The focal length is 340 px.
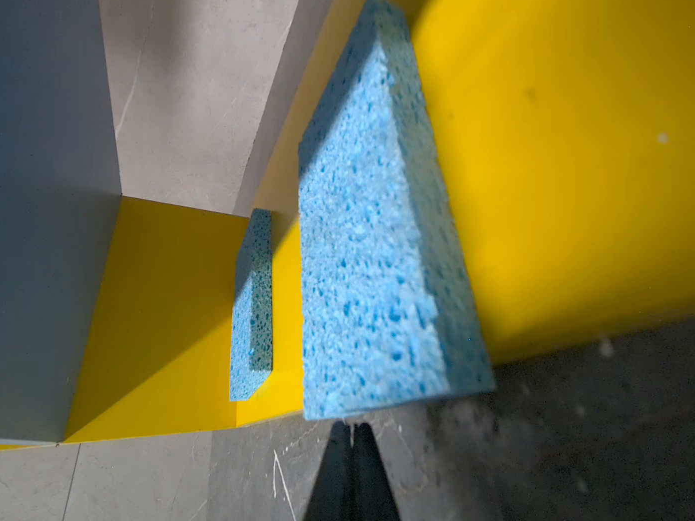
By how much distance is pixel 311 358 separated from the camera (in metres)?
0.123

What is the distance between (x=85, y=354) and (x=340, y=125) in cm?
27.6

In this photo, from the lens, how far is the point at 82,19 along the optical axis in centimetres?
16.8

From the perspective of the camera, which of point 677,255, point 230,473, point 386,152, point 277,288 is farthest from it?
point 230,473

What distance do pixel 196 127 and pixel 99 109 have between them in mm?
286

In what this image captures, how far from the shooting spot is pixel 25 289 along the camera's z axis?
0.505 ft

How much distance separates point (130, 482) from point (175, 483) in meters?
0.062

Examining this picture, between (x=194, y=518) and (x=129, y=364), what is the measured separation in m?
0.403

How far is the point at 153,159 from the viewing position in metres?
0.530

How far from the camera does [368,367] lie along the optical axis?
8.7cm

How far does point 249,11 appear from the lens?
0.361 metres

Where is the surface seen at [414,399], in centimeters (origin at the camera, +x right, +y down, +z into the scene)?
(1.4, 2.7, 7.2)

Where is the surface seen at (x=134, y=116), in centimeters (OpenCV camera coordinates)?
(-29.1, -18.5, 46.1)

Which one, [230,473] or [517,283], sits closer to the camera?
[517,283]

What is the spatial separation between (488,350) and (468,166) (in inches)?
1.62

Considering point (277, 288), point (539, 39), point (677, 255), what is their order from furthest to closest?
point (277, 288), point (539, 39), point (677, 255)

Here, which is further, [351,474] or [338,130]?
[338,130]

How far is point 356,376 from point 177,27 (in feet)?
1.415

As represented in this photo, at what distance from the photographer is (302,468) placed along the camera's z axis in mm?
188

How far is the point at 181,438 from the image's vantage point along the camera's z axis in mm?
578

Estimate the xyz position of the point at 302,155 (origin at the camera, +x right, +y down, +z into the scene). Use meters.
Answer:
(-0.021, -0.047, 0.158)

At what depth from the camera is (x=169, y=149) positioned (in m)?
0.515
